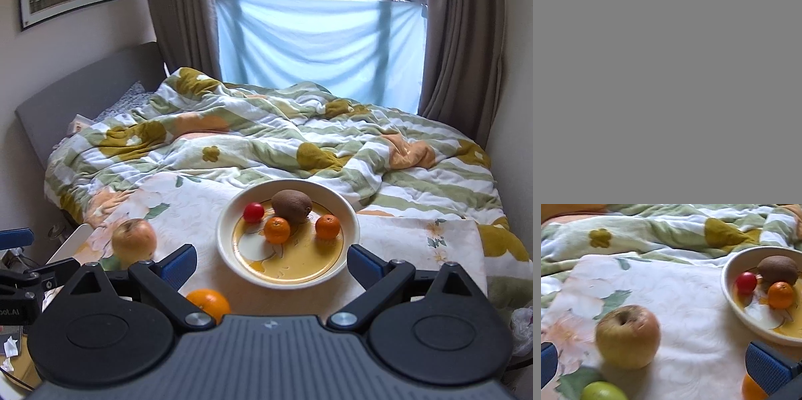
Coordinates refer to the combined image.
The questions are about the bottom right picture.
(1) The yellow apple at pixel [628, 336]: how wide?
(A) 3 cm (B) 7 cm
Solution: B
